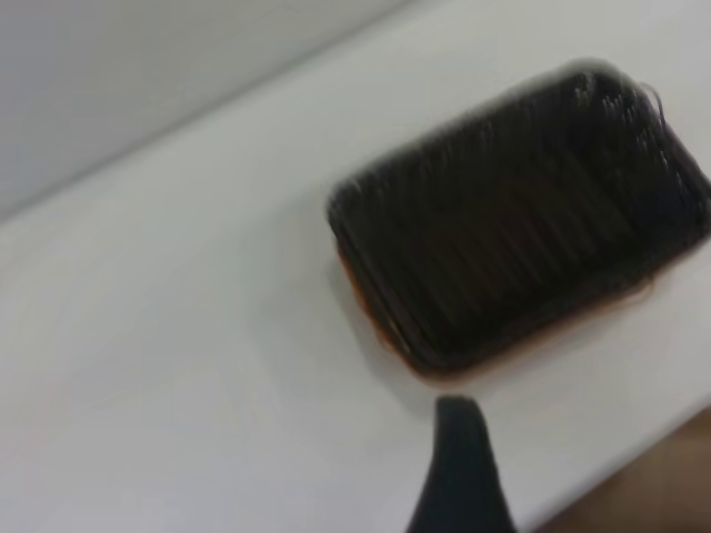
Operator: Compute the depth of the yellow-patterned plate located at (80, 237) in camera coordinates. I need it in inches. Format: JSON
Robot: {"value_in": null}
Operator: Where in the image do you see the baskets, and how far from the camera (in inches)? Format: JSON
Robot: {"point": [521, 222], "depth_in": 25.2}
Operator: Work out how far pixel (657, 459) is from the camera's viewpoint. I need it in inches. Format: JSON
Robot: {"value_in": 24.5}
